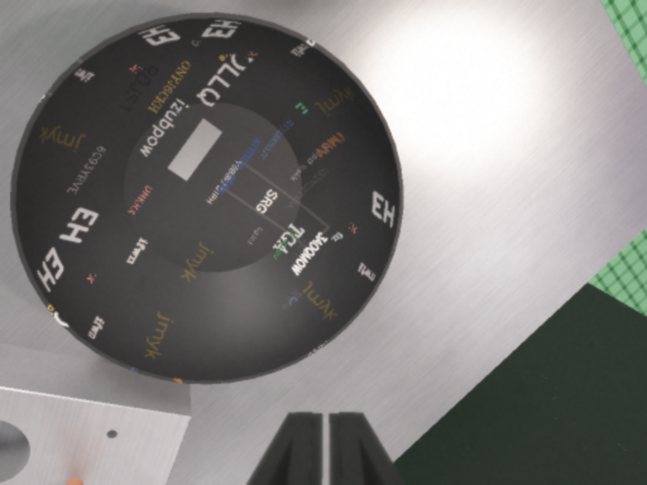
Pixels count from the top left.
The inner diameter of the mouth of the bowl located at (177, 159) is 14 centimetres.
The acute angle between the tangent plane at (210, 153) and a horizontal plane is 0 degrees.
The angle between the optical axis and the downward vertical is 25 degrees.
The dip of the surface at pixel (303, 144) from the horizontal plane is 38 degrees.
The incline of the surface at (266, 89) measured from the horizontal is 42 degrees.
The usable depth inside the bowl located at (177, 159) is 4 centimetres.
